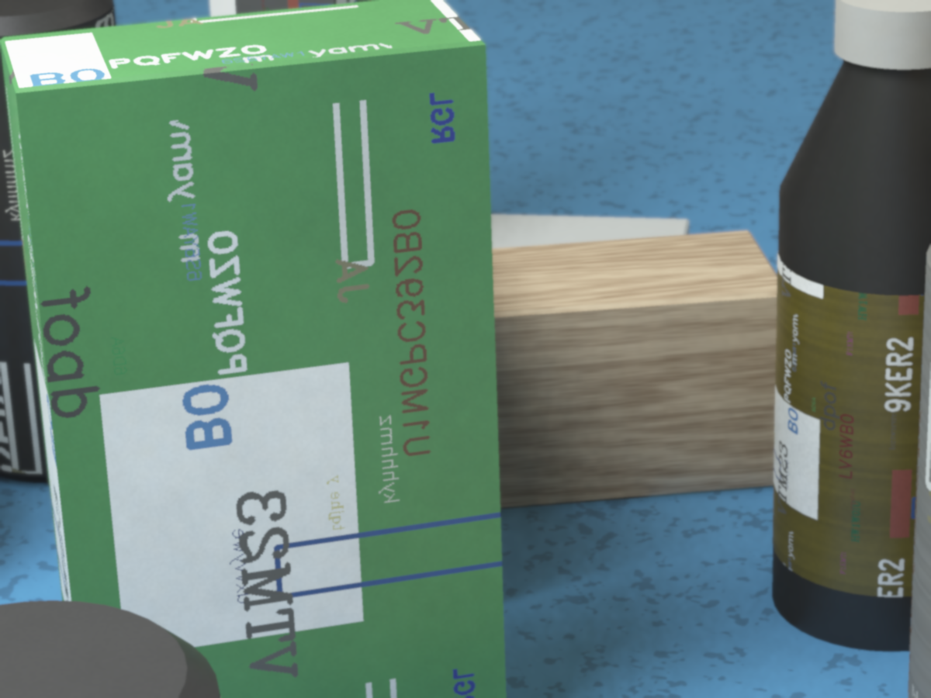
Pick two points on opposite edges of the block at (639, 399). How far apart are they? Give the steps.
Physical span ≈ 7.2 cm
Opposite edges: (628, 239), (646, 496)
Apparent span = √((646 - 628)² + (496 - 239)²) = 258 px
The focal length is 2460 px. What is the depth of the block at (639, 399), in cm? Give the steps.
Distance = focal length · physical span / apparent span = 2460 · 7.2 / 258 = 68.7 cm
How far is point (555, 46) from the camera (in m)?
1.071
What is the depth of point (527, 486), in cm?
66.1
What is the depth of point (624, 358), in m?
0.650
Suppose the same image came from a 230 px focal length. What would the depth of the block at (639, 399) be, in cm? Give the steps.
Distance = focal length · physical span / apparent span = 230 · 7.2 / 258 = 6.4 cm
